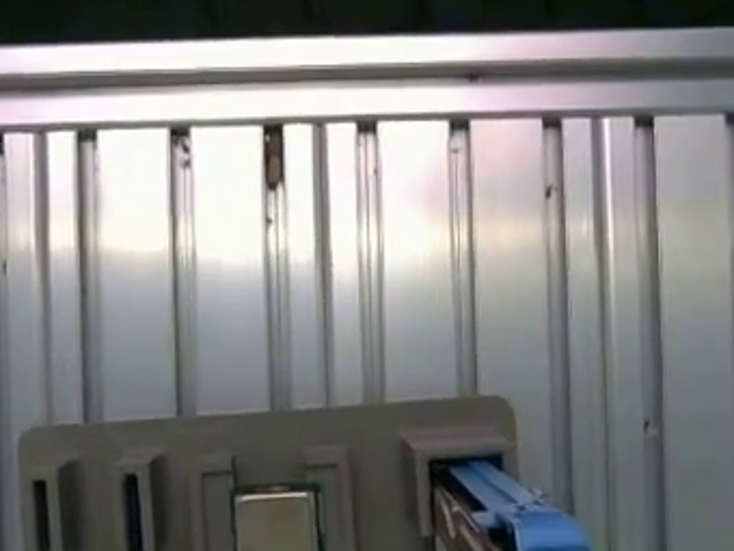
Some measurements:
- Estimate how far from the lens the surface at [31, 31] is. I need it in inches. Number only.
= 47.8
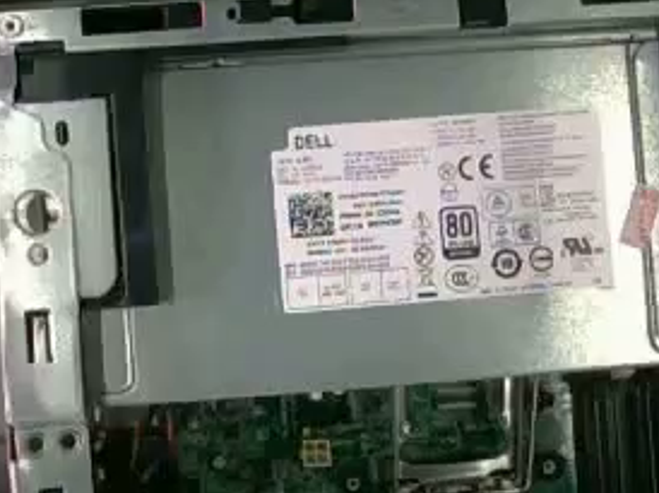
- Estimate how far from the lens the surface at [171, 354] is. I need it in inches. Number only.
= 8.5
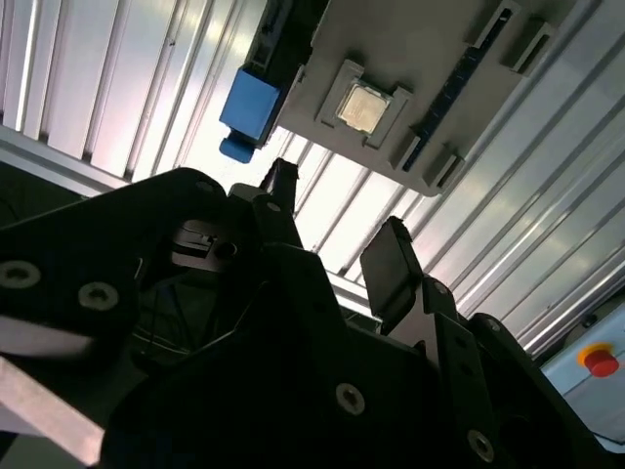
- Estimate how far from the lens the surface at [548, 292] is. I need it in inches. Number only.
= 17.2
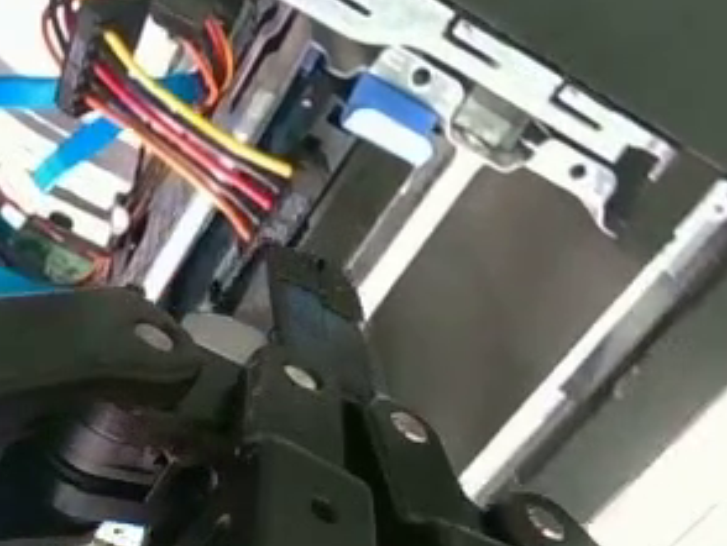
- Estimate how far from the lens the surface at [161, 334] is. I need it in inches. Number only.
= 4.6
